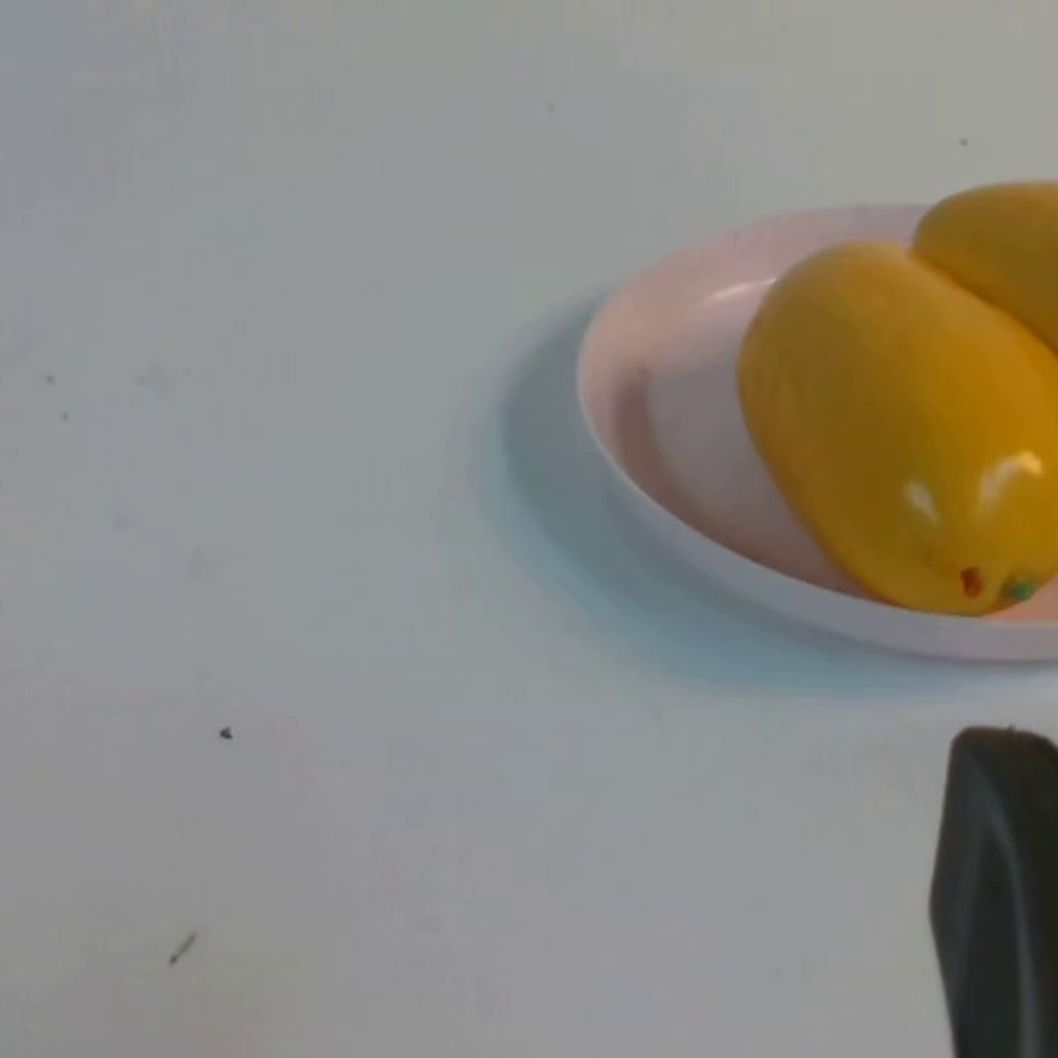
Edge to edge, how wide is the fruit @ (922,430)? 62mm
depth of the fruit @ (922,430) 263mm
